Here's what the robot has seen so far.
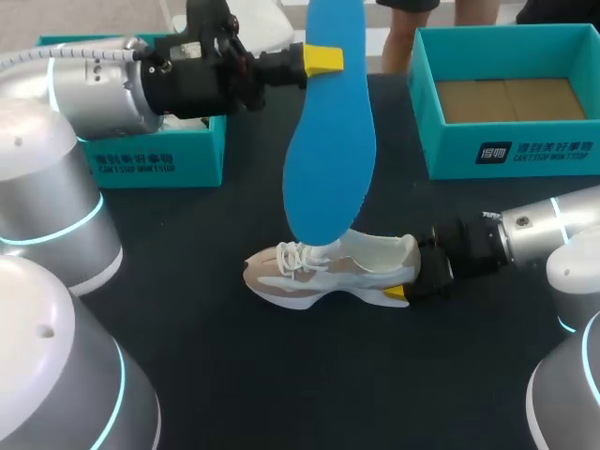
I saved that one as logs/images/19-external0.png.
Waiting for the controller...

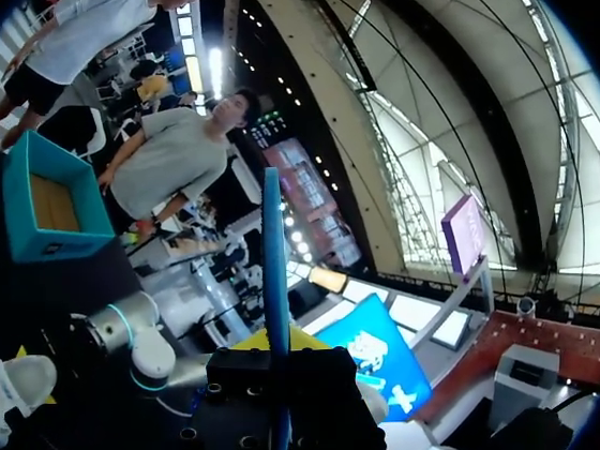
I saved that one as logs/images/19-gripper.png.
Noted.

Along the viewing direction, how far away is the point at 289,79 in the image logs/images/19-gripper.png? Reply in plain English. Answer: 6.01 metres.
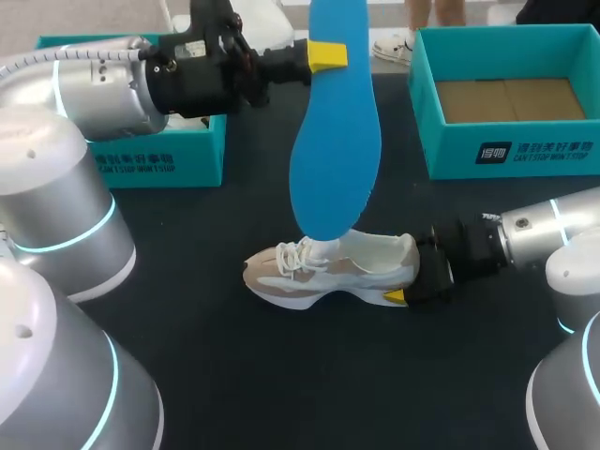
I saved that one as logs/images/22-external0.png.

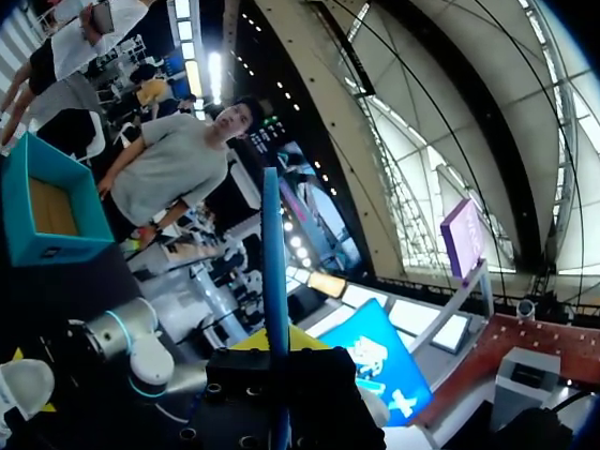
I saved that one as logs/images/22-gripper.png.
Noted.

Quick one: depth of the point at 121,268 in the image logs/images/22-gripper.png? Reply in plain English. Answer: Maybe 0.72 metres.
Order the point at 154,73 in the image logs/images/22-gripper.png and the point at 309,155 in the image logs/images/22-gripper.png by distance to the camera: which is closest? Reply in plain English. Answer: the point at 154,73 in the image logs/images/22-gripper.png
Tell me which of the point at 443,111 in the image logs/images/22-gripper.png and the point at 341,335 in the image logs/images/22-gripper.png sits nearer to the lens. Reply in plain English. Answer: The point at 341,335 in the image logs/images/22-gripper.png, it seems.
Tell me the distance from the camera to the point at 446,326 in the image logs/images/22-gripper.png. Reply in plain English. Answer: About 2.34 metres.
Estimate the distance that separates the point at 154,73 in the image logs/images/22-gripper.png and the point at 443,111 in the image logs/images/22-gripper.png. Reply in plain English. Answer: Approximately 6.80 metres.
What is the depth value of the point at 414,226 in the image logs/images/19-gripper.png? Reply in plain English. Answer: It's about 5.73 metres away.
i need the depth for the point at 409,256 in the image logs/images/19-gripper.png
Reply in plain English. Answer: It's roughly 5.90 metres from the lens.
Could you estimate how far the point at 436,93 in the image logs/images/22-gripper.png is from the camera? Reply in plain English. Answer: Maybe 4.34 metres.
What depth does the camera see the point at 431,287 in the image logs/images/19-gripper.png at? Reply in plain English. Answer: The point at 431,287 in the image logs/images/19-gripper.png sits about 4.41 metres away.
